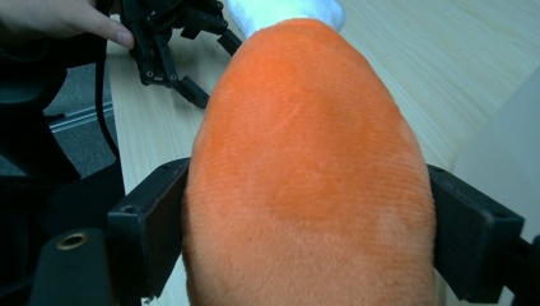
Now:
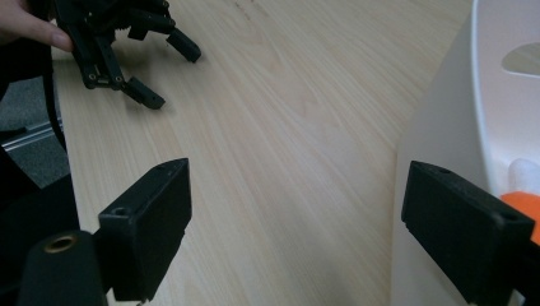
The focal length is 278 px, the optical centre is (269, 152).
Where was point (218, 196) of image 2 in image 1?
hidden
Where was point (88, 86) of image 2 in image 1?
[144, 82]
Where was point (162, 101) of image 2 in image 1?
[208, 99]
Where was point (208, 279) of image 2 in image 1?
hidden
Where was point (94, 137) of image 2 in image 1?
[144, 131]
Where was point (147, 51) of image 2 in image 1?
[195, 50]
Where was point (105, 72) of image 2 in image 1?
[160, 69]
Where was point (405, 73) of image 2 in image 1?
[460, 88]
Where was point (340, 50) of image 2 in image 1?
[391, 60]
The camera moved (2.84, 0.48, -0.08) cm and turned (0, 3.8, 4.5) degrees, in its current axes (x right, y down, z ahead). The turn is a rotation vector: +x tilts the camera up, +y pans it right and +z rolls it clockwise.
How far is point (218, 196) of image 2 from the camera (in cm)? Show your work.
Same point in image 1: hidden, so can't triangulate
Depth ≈ 25.4 cm
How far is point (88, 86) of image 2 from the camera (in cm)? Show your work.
Same point in image 1: (144, 82)
Lens distortion: small
Without the rotation = (144, 82) rotated by (0, -3.8, -4.5) degrees = (116, 91)
Shift in x = 116 - 88 = 28 px
Pixels from centre = 116 - 269 = -153 px
Depth = (focal length × move right - pixels from centre × move ahead) / shift = (278 × 2.84 - (-153) × (-0.08)) / 28 = (789.52 - 12.24) / 28 = 777.28 / 28 = 27.8 cm
